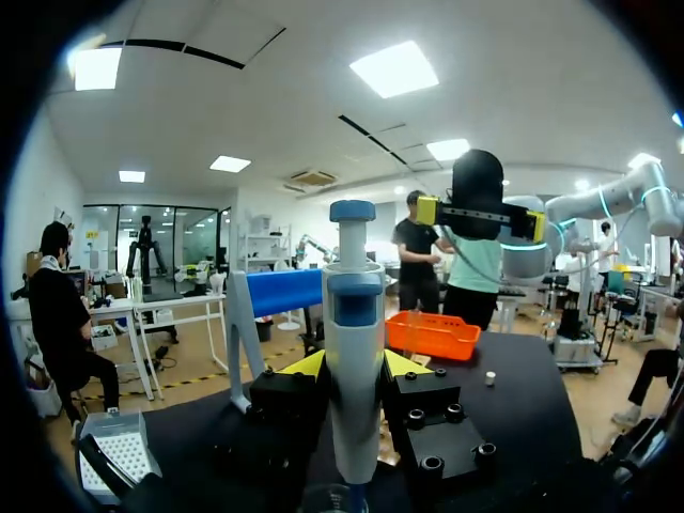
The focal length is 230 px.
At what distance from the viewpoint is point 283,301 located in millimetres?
359

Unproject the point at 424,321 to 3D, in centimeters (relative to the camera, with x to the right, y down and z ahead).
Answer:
(25.1, 18.8, 75.5)

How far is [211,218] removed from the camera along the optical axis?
195.59 inches

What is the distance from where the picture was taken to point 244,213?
14.657 feet

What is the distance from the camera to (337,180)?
4.466 metres

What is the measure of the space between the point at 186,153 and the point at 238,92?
172.5 centimetres

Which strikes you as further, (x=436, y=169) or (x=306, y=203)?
(x=306, y=203)

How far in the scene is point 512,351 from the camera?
1.837ft

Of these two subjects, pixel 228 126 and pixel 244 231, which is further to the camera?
pixel 244 231

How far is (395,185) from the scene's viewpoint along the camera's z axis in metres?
4.456

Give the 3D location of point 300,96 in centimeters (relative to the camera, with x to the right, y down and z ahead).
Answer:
(-52.7, -171.8, 176.0)

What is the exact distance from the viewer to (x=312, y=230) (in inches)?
235.61

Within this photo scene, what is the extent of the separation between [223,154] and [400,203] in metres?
4.446

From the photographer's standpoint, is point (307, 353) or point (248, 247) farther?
point (248, 247)

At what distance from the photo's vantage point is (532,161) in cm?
255.6

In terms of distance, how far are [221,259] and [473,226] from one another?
6023 mm

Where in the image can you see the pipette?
(355,322)

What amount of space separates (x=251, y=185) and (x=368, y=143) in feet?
9.408
